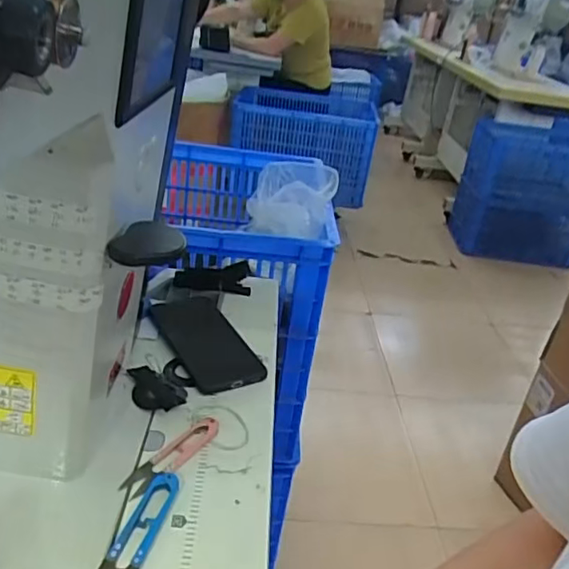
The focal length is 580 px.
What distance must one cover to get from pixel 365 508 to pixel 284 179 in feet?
3.02

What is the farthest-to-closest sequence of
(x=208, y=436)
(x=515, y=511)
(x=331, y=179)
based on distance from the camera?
(x=515, y=511) → (x=331, y=179) → (x=208, y=436)

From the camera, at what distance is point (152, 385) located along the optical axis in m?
0.56

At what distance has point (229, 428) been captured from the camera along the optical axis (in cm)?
52.8

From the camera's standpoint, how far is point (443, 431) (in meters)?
1.75

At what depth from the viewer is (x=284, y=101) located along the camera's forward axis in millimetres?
2694

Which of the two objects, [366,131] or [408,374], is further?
[366,131]

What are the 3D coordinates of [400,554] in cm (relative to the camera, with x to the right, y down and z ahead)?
(26.6, 61.6, 131.6)

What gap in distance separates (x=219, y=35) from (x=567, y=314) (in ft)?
6.63

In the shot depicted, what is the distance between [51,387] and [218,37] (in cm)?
249.8

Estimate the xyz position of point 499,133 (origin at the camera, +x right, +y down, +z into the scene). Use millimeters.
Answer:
(976, -685, 2618)

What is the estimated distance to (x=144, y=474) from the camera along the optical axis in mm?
470

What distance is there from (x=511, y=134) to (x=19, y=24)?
2.82 metres

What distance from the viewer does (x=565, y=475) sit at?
32.6cm

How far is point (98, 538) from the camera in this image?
416 millimetres

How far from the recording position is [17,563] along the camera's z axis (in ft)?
1.26

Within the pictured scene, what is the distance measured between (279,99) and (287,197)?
196.3 cm

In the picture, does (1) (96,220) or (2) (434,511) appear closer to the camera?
(1) (96,220)

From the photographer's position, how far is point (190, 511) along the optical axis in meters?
0.45

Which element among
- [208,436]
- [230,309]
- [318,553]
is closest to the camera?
[208,436]

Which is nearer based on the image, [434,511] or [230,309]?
[230,309]

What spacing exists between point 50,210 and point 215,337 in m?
0.34

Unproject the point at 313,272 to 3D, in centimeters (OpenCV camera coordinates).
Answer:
(4.0, -1.7, 79.8)
